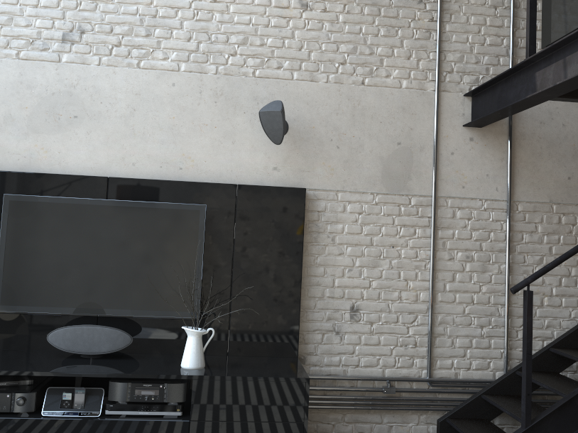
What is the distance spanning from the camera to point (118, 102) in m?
4.38

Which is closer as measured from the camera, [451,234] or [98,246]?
[98,246]

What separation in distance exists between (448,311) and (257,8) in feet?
8.56

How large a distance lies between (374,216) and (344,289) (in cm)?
57

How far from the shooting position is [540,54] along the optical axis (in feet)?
11.6

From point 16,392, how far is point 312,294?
77.0 inches

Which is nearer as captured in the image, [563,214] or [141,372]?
[141,372]

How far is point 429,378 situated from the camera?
178 inches

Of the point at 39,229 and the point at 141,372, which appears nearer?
the point at 141,372

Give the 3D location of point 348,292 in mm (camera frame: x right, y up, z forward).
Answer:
(423, -537, 4514)

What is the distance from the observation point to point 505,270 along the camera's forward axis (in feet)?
15.1

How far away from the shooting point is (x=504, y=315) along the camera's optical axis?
15.2 feet

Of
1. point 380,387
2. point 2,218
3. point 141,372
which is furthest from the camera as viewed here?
point 380,387

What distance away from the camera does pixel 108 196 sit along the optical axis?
4.27 m

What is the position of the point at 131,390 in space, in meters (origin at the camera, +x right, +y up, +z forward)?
(-0.91, -1.00, 3.71)

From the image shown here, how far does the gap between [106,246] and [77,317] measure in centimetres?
51

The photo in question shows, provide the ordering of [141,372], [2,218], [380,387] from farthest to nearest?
1. [380,387]
2. [2,218]
3. [141,372]

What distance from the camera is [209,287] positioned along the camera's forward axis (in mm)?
4327

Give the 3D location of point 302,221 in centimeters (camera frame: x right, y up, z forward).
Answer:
(9, -4, 440)

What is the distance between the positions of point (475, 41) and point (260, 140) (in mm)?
1804

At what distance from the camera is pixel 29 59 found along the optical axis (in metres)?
4.33

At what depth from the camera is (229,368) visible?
394 centimetres

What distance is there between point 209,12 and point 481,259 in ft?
8.79
